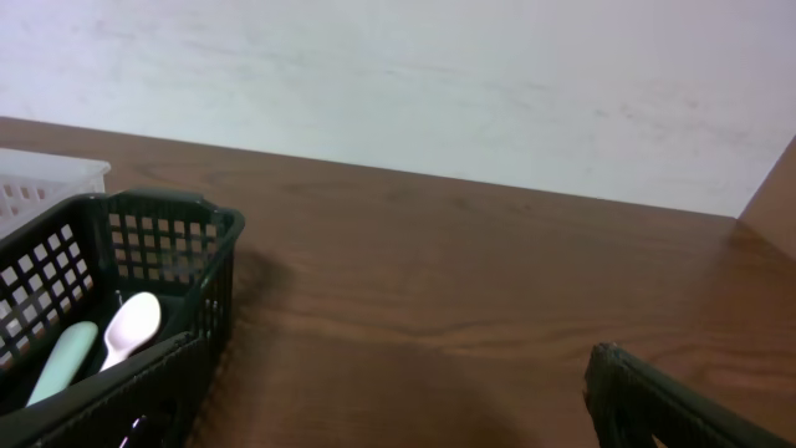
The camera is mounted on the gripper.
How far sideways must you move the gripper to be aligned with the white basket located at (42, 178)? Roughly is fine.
Left: 28 centimetres.
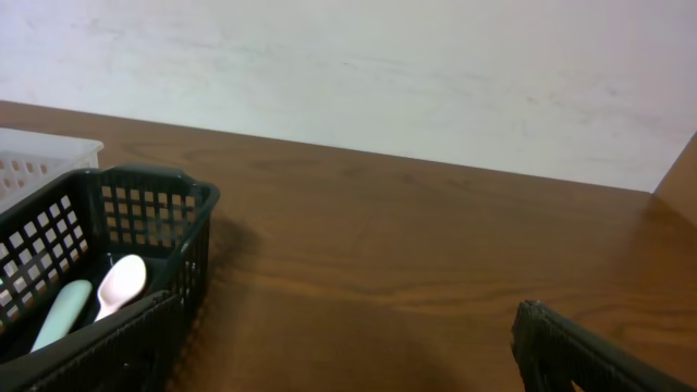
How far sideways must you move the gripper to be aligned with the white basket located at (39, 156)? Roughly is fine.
Left: 28 centimetres.
